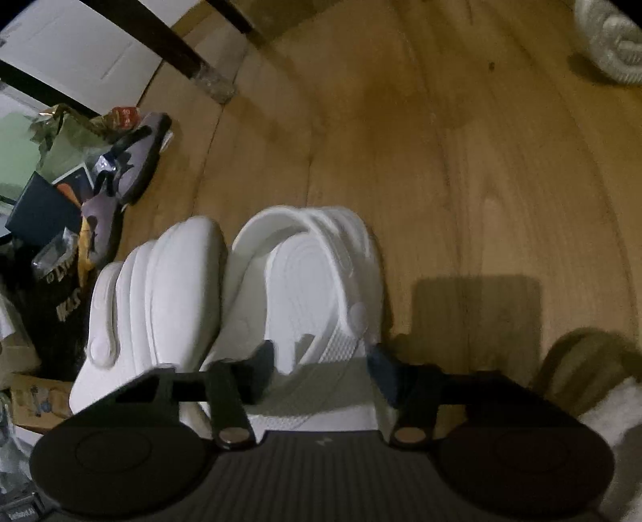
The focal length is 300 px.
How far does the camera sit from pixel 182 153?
509mm

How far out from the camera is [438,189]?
0.223 meters

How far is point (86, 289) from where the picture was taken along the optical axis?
619 millimetres

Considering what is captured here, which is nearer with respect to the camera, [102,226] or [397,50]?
[397,50]

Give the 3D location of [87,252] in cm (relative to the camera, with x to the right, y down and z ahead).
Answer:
(-61.2, -6.6, 60.3)

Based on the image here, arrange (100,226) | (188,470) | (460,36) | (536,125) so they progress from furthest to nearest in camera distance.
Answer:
(100,226), (460,36), (536,125), (188,470)

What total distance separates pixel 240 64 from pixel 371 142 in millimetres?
487

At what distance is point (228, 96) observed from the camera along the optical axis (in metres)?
0.471

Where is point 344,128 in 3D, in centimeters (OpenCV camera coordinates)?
(2.4, -16.1, 29.6)

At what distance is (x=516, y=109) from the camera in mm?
199

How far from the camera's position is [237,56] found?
0.564 m

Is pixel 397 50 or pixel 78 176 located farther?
pixel 78 176

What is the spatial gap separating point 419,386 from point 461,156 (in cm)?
21.3

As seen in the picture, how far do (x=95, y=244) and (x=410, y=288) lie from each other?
65.4 cm

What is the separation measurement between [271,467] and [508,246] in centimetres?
20.3

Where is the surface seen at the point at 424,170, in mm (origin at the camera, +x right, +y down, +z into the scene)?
(87, -91, 233)

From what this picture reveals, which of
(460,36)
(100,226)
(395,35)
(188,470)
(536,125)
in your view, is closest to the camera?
(188,470)

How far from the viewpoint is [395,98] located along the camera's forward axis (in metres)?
0.273

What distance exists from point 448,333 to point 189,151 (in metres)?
0.532

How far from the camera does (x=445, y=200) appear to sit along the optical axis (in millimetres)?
217

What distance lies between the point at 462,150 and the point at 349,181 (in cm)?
10.8

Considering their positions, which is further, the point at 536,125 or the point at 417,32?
the point at 417,32

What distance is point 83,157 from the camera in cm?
59.9
